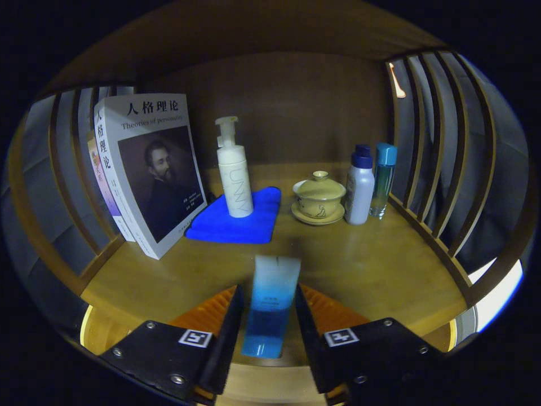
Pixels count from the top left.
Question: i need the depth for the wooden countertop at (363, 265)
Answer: I'd estimate 7.8in.

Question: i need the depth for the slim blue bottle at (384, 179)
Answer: I'd estimate 10.2in.

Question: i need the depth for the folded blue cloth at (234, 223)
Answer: I'd estimate 11.0in.

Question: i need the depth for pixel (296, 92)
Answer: I'd estimate 11.5in.

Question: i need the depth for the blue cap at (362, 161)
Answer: I'd estimate 9.2in.

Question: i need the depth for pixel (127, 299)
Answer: I'd estimate 5.9in.

